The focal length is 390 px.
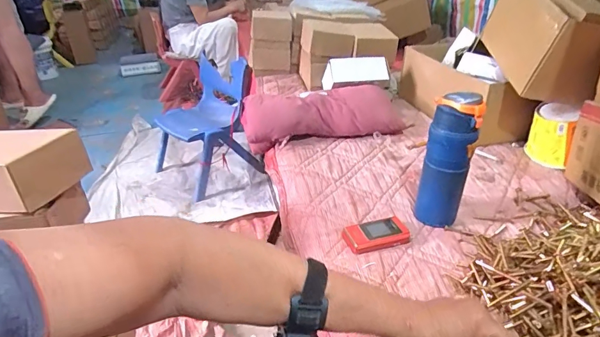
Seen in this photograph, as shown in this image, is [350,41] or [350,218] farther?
[350,41]

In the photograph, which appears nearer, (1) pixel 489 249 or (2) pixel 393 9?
(1) pixel 489 249

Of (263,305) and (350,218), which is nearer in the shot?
(263,305)

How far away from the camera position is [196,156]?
1747 millimetres

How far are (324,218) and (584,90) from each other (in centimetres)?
59.7

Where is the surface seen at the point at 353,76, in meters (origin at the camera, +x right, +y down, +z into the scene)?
(0.147, -0.253, 1.083)

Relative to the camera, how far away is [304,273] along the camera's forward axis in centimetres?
36.6

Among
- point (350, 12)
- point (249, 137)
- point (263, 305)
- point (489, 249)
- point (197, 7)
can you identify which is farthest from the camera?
point (197, 7)

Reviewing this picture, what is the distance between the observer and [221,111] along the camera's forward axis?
1575 millimetres

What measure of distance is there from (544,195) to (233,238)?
2.191 ft

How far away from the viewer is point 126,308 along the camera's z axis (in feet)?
0.922

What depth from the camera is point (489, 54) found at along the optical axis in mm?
965

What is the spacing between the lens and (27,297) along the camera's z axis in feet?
0.745

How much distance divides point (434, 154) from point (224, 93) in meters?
1.183

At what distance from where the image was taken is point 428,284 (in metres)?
0.554

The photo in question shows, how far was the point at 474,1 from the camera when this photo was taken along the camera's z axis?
150.5 centimetres

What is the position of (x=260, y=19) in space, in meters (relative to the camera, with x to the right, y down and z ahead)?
(-0.125, -0.476, 1.273)

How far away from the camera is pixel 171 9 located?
6.906 feet

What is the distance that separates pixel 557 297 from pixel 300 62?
0.988 m

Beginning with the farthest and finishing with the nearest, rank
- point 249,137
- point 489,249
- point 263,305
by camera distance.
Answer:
1. point 249,137
2. point 489,249
3. point 263,305

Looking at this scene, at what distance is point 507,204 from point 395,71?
0.757 meters

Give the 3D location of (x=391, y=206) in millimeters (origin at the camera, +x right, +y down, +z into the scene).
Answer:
(172, 71, 734)

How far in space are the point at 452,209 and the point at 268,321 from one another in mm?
422
